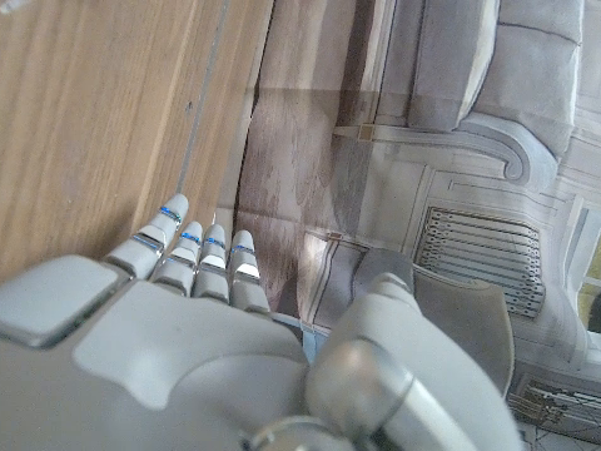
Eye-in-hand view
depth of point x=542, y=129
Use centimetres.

About 53 cm

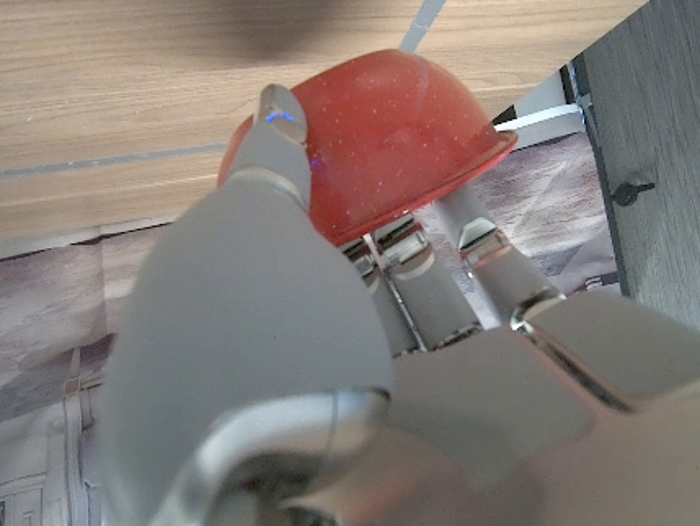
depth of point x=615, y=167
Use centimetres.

About 164 cm

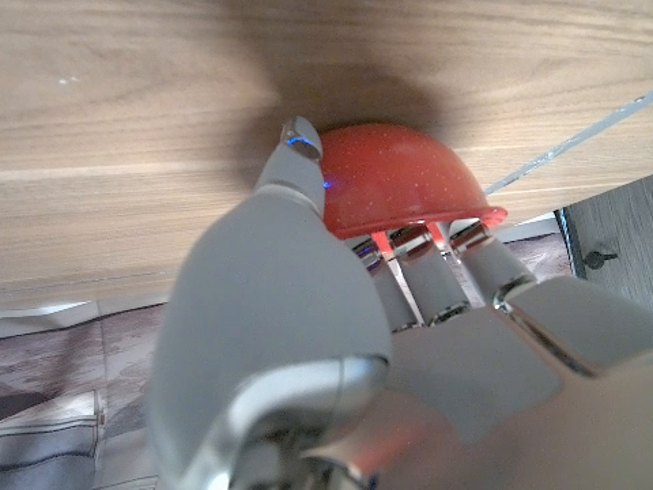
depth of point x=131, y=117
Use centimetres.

About 14 cm

